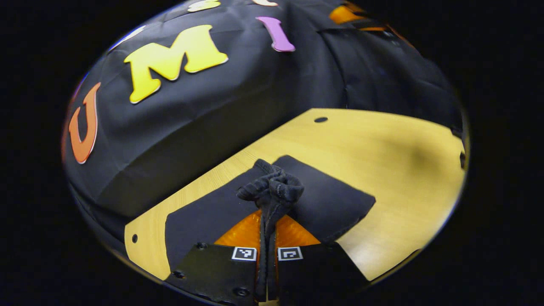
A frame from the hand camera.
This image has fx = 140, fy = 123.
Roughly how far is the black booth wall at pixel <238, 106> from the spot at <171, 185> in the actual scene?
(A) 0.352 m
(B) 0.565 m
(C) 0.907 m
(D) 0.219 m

A

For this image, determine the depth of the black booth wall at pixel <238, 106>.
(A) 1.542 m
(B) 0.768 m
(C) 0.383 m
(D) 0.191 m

C

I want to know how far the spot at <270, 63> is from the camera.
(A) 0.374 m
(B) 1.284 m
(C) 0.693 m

A

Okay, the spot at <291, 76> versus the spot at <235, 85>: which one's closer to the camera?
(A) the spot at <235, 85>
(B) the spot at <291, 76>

A

